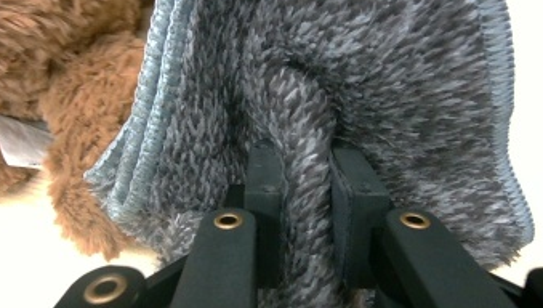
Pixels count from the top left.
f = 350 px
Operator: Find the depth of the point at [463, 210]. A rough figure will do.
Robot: 96 millimeters
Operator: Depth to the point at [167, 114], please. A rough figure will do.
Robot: 92 millimeters
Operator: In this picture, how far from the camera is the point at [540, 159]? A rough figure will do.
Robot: 170 millimeters
